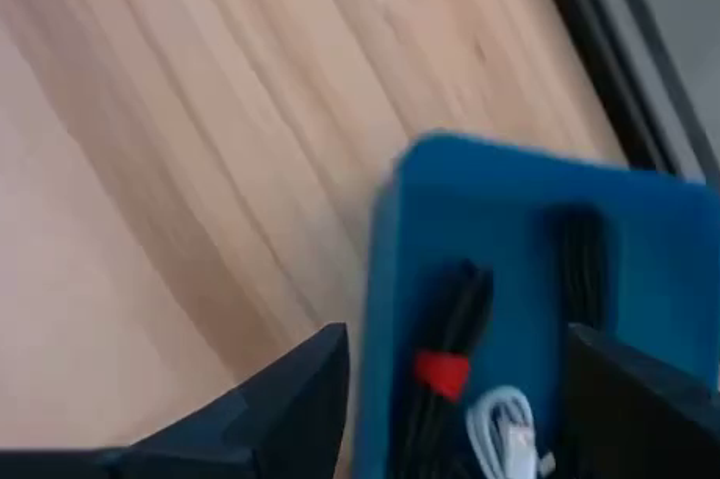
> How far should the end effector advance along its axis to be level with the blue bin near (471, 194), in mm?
185 millimeters
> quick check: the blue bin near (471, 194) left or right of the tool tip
right
